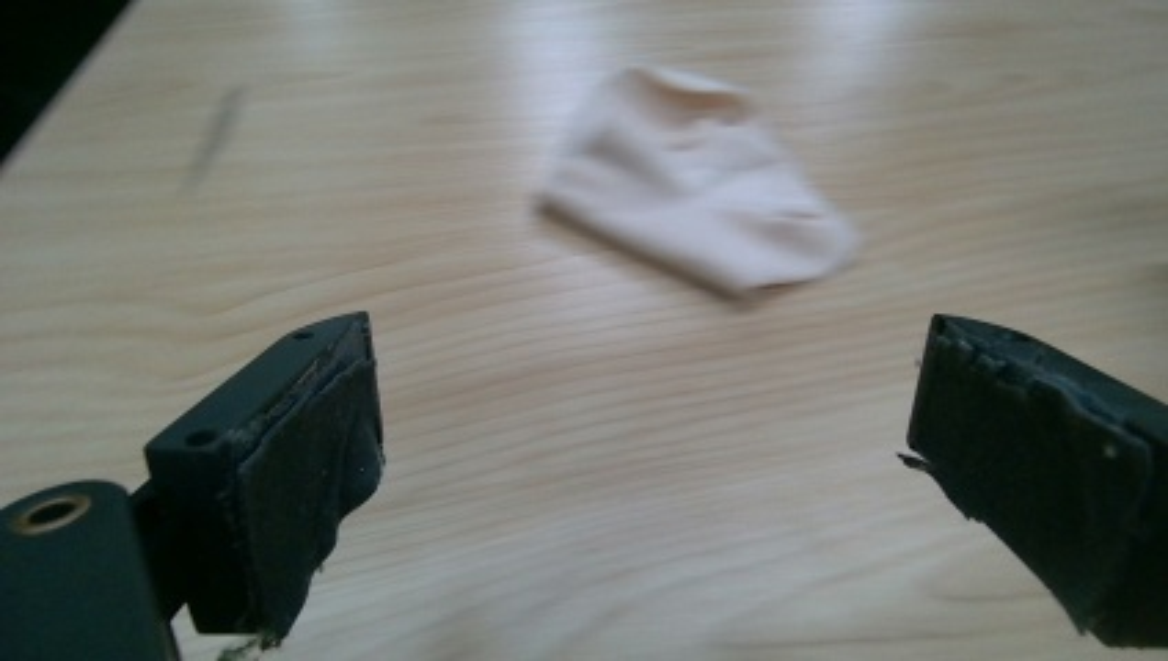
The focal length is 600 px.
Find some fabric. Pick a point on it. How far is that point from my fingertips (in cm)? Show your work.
Where the fingertips would meet: pixel (635, 370), depth: about 11.4 cm
Fabric: pixel (676, 180), depth: about 21.1 cm
Forward = object depth - fingertip depth = 21.1 - 11.4 = 9.7 cm
Right of the fingertips: about 2.3 cm
Down from the fingertips: about -6.1 cm
Total distance = sqrt(forward^2 + right^2 + down^2) = sqrt(9.7^2 + 2.3^2 + (-6.1)^2) = 11.7 cm
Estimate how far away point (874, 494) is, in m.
0.148
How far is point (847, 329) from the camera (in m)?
0.185
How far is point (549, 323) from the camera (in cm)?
18.3
